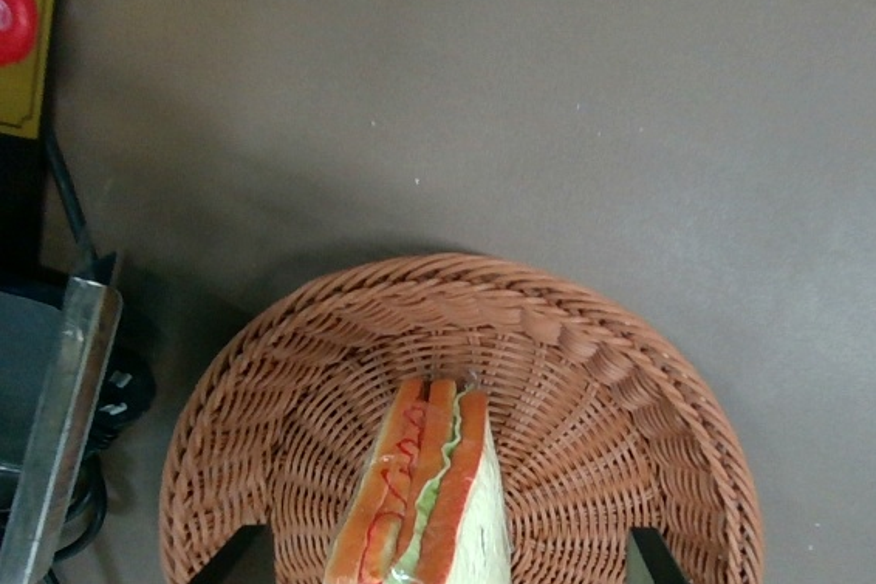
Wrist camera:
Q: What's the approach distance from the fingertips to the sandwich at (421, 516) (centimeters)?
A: About 6.4 cm.
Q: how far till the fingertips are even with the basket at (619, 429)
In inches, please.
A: About 5.8 in along the axis.
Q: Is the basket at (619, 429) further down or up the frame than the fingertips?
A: In the frame, the basket at (619, 429) appears further up.
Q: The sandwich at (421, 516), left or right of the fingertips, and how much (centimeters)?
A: It's 1.7 cm to the left.
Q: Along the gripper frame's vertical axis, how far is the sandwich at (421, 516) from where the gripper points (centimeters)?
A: It's 2.5 cm down in the gripper's frame.
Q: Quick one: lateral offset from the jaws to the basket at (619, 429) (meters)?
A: Estimate: 0.076 m to the right.
